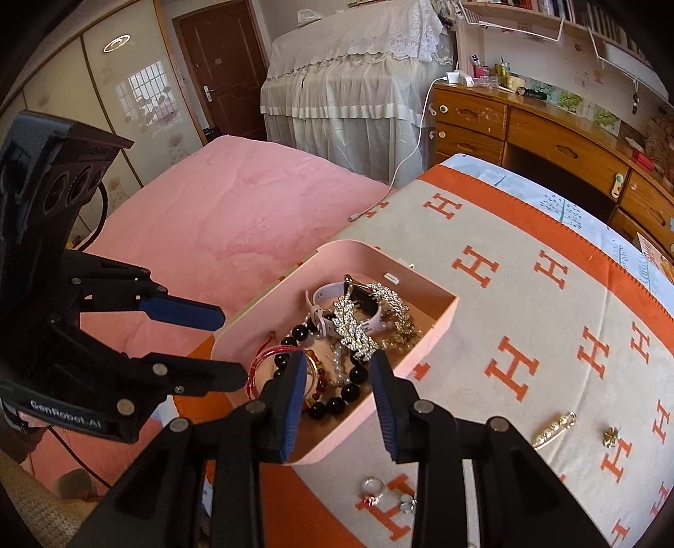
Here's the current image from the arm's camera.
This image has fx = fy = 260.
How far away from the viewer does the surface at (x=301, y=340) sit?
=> 232 mm
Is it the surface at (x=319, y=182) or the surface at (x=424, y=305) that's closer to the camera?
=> the surface at (x=424, y=305)
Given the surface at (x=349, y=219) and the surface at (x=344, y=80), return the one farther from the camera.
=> the surface at (x=344, y=80)
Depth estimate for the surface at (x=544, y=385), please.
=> 163 mm
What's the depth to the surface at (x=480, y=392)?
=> 178 mm
